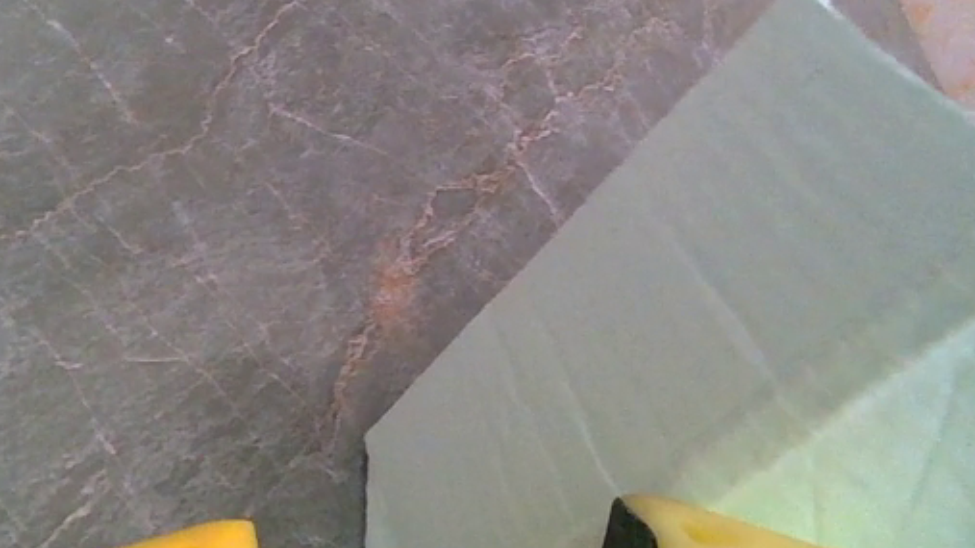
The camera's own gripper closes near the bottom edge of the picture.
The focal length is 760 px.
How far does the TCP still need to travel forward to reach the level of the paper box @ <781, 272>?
About 7 millimetres along the axis.
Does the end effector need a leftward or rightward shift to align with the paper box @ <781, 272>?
For the paper box @ <781, 272>, it's right.
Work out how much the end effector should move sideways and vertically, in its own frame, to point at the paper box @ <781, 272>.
Move the gripper 39 millimetres to the right and 33 millimetres up.
